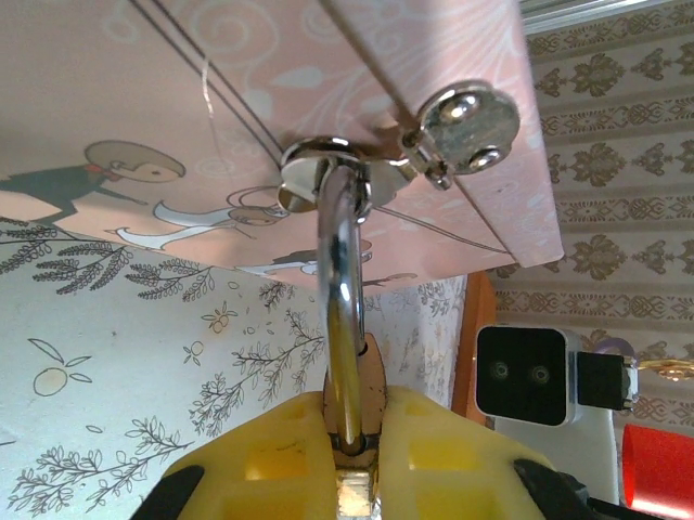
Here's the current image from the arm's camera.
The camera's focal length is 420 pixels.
Taking 1 inch as the threshold, is the metal hasp at (461, 125) beyond it from the camera? Return a boolean.

true

How far away does the surface at (24, 267) sit from the point where this was shot? (Unit: inches)

4.4 inches

The surface at (153, 426) or the surface at (347, 287), farther from camera?

the surface at (153, 426)

Please compute the straight-line distance between the metal hasp at (461, 125) and the surface at (24, 267). (Unit: inches)

4.6 inches

please estimate depth for the surface at (479, 100)
(Unit: inches)

2.4 inches

camera to the surface at (667, 503) distance pls
(Unit: inches)

15.4 inches

What depth would a depth sensor at the camera report for the surface at (565, 29)? (Unit: inches)

26.6 inches

